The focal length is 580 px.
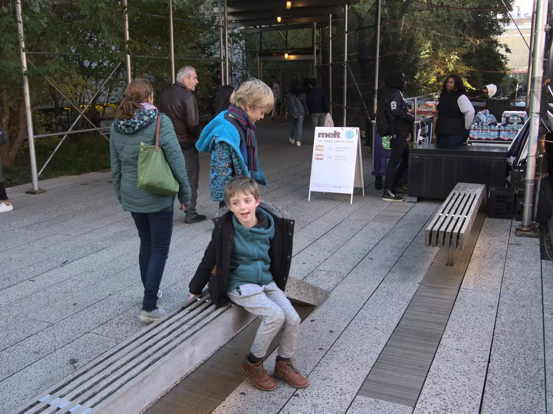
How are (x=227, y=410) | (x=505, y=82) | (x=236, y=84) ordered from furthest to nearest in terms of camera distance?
(x=236, y=84) → (x=505, y=82) → (x=227, y=410)

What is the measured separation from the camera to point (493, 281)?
16.3 feet

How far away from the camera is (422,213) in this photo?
24.4ft

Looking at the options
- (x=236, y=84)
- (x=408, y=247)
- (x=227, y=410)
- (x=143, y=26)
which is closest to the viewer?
(x=227, y=410)

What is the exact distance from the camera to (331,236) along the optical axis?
643 cm

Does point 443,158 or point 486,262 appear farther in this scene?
point 443,158

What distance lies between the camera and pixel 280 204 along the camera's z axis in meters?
8.03

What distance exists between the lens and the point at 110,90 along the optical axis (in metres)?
12.0

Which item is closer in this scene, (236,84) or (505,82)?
(505,82)

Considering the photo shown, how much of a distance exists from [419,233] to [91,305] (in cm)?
367

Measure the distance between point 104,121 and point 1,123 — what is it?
428 cm

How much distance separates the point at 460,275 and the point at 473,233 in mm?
1547

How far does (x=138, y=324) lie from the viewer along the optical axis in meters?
4.14

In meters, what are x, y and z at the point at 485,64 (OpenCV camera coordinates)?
(6.20, -4.23, 17.48)

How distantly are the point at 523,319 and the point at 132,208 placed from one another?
2852 mm

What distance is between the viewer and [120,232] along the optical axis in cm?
655

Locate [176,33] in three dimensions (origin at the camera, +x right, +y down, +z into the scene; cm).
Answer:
(-230, -400, 1340)

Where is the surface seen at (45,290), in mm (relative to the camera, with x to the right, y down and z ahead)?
(-1923, 692, 4816)

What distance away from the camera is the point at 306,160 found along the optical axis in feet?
39.6

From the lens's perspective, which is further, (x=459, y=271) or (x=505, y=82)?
(x=505, y=82)

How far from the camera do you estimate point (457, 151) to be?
7.74 metres

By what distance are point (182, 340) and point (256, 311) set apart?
0.47 m

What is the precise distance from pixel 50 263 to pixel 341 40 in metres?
12.7
